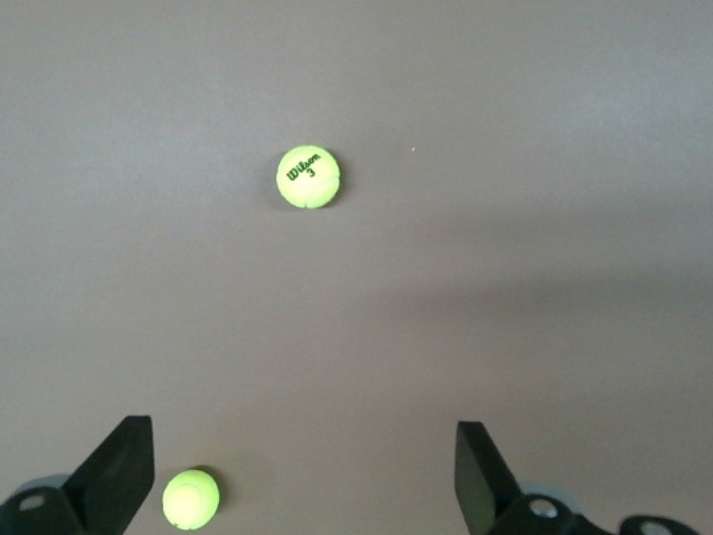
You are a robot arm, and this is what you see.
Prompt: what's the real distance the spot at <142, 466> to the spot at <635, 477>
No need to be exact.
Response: 69 centimeters

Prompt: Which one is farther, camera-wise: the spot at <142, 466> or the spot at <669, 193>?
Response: the spot at <669, 193>

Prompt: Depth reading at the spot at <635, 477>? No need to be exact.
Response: 66 centimeters

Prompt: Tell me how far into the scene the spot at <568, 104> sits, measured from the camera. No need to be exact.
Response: 58 centimeters

